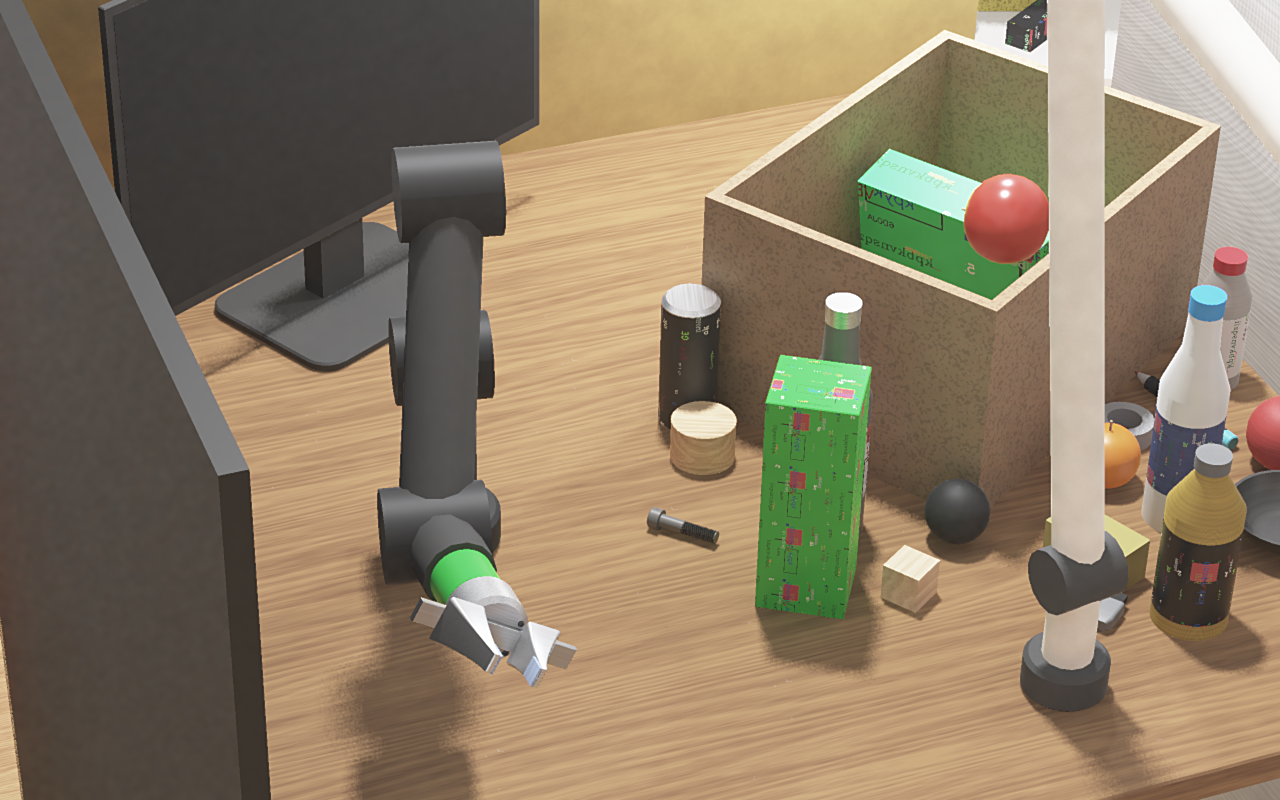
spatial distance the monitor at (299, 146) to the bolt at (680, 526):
1.7 ft
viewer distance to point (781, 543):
8.2 ft
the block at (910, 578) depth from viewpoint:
8.3 ft
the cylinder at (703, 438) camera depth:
8.8 ft
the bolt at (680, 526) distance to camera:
8.6 ft
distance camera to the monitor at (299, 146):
9.1 ft
